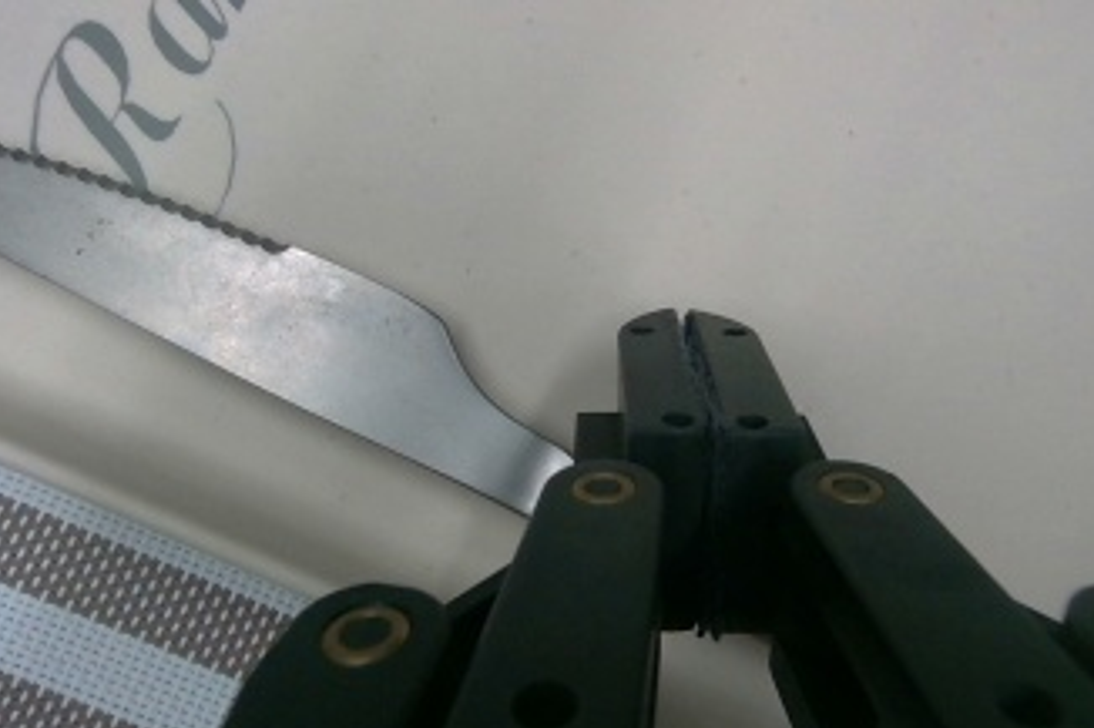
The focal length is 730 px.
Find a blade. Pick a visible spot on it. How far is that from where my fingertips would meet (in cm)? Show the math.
Where the fingertips would meet: at (696, 415), depth ≈ 11.2 cm
Blade: at (256, 306), depth ≈ 10.8 cm
Ahead = object depth − fingertip depth = 10.8 − 11.2 = -0.4 cm
Right of the fingertips ≈ -6.6 cm
Down from the fingertips ≈ -1.6 cm
Distance = √(ahead² + right² + down²) = √((-0.4)² + (-6.6)² + (-1.6)²) = 6.8 cm
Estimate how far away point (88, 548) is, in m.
0.11
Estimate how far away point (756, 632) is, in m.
0.08
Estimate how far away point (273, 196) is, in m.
0.11
